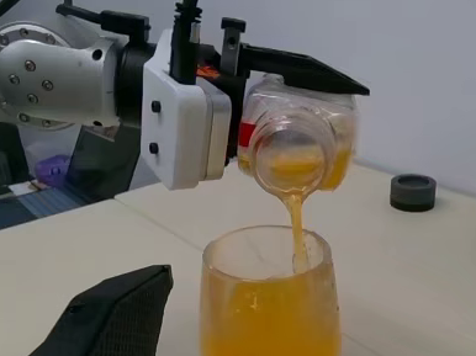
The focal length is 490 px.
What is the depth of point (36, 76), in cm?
25.3
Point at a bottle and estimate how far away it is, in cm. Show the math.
Position in the image: (296, 141)
Endpoints: (241, 127), (351, 155)
Size in pixels = √((351 - 241)² + (155 - 127)²) = 114 px
True size ≈ 5.6 cm
Distance from the camera = focal length × true size / size in pixels = 490 × 5.6 / 114 = 24.1 cm
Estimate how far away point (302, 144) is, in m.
0.224
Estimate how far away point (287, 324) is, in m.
0.200
